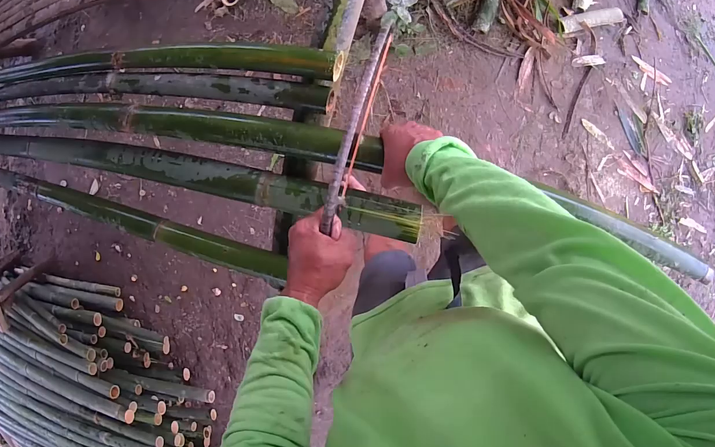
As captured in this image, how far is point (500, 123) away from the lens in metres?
1.080

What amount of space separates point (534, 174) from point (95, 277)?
199.5cm

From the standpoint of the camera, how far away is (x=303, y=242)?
39.2 centimetres

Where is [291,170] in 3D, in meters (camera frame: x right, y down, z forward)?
(-0.107, -0.087, 0.572)

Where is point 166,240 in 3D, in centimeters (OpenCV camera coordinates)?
(-35.9, 2.4, 60.3)

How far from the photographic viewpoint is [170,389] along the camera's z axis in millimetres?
1123

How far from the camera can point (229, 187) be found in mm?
533

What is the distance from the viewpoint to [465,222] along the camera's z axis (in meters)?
0.346

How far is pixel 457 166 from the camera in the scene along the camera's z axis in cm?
37.4

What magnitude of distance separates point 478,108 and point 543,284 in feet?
3.161

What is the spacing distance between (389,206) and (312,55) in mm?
242

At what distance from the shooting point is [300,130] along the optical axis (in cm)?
49.4

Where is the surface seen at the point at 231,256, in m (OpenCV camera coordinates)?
(-0.219, 0.054, 0.594)

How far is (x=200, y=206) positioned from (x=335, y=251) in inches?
41.67

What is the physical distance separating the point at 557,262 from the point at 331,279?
0.241m

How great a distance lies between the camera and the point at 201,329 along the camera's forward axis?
1.419 meters

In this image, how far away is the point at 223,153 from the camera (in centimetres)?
118.8
